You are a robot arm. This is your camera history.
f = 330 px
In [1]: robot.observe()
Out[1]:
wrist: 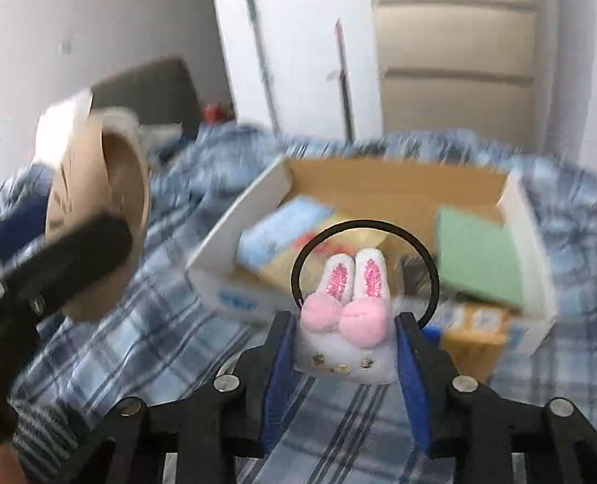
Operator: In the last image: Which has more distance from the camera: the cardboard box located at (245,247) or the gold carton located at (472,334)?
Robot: The cardboard box
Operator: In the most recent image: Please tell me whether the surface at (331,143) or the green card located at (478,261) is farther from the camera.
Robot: The surface at (331,143)
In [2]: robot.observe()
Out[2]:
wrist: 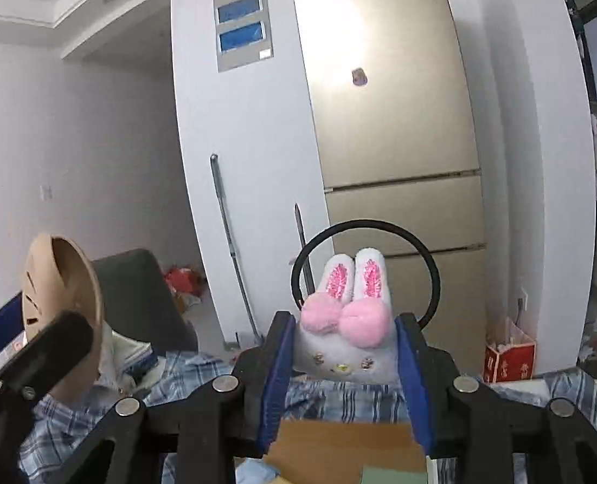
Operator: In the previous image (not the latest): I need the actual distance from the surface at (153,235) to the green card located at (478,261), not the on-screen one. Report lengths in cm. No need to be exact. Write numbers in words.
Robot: Thirty-one centimetres
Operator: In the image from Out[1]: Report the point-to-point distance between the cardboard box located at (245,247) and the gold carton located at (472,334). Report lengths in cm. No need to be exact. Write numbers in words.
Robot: Nineteen centimetres
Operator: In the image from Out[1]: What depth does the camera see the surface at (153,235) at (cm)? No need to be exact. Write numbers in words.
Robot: Thirty-three centimetres
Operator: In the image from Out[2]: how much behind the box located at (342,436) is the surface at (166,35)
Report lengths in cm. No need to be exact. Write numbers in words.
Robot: One hundred ninety-eight centimetres
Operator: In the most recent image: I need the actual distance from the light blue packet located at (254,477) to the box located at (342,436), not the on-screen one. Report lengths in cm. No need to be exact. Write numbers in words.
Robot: Eleven centimetres
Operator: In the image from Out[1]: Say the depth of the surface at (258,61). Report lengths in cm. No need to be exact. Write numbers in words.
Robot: One hundred fifty-eight centimetres
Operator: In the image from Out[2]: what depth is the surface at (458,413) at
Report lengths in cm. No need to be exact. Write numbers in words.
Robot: Seven centimetres
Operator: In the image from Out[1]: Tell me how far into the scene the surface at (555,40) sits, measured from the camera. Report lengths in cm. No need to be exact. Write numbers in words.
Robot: Ninety-five centimetres
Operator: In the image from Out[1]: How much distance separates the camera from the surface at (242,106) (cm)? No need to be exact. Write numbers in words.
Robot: One hundred eighty centimetres
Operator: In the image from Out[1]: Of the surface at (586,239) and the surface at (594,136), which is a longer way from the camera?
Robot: The surface at (594,136)
